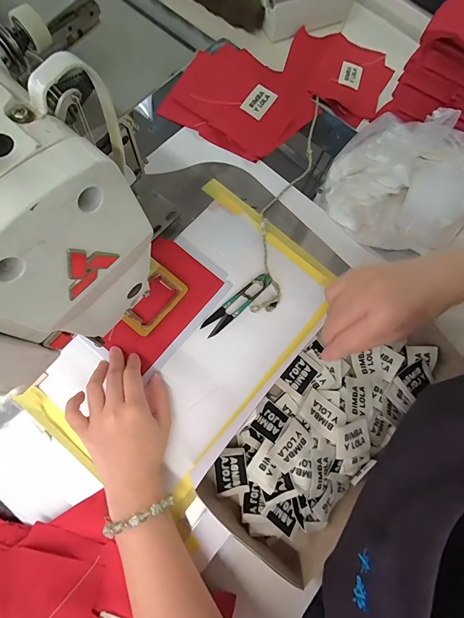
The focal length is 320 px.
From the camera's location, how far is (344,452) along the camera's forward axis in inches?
13.08

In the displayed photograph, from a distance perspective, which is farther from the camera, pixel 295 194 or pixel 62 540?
pixel 295 194

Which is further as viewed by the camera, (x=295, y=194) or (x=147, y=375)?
(x=295, y=194)

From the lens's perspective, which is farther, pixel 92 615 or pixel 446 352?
pixel 446 352

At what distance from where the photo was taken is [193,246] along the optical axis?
41.1 cm

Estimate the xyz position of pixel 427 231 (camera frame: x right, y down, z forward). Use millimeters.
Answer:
(254, -101, 413)

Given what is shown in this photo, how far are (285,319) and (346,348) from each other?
11.9cm

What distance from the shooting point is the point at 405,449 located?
31.7cm

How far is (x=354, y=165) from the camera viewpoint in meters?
0.378

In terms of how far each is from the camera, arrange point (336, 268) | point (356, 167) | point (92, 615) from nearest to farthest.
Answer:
point (92, 615), point (356, 167), point (336, 268)

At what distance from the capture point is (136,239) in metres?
0.208

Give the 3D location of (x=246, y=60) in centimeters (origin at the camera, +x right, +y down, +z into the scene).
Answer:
(2.2, -38.1, 48.8)

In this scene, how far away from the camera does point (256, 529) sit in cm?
32.7

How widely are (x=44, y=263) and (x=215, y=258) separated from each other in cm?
26.4

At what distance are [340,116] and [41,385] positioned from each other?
0.564 metres

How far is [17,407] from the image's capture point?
348 mm

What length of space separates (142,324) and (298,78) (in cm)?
43.9

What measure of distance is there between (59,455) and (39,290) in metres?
0.253

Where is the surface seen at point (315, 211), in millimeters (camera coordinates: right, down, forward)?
(112, -131, 429)

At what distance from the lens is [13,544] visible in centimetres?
30.9

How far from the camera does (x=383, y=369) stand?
0.382 m

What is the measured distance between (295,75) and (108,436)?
558 mm

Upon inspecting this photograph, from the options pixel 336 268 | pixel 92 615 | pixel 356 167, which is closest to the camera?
pixel 92 615
